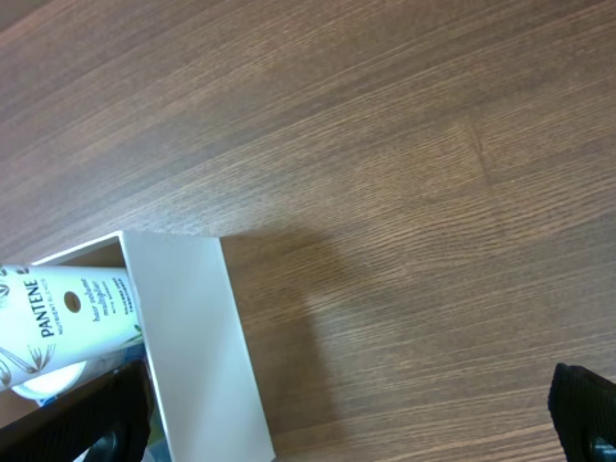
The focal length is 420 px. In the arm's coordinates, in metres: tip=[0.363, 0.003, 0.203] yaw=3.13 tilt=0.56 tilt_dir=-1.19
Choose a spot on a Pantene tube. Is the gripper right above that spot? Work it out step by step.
Pantene tube: at (45, 316)
Going straight down, the gripper lands at: (432, 300)
Error right in the image: about -0.179 m
Error up in the image: about 0.000 m
Image right, in the arm's axes = (cos(yaw), sin(yaw)) = (cos(3.13), sin(3.13)) = (-1.000, 0.012)
Image up, in the arm's axes = (-sin(yaw), cos(yaw)) = (-0.012, -1.000)
Move = error right * image right + error up * image up = -0.179 * (-1.000, 0.012) + 0.000 * (-0.012, -1.000) = (0.179, -0.002) m
Goal = tip + move = (0.363, 0.003) + (0.179, -0.002) = (0.542, 0.001) m
Distance to move = sqrt(0.179^2 + (-0.002)^2) = 0.179 m
Lined up (within 0.02 m)? 0.179 >= 0.02, so no
